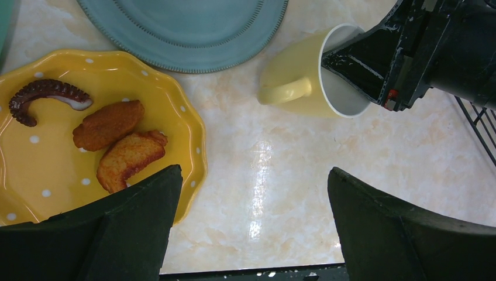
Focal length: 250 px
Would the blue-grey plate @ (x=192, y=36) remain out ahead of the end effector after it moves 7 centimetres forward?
Yes
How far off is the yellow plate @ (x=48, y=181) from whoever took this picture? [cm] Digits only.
23.2
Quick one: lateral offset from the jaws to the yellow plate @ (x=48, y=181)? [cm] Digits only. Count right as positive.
-18.9
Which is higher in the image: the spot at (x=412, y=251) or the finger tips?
The finger tips
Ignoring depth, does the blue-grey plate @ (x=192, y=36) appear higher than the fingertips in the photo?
Yes
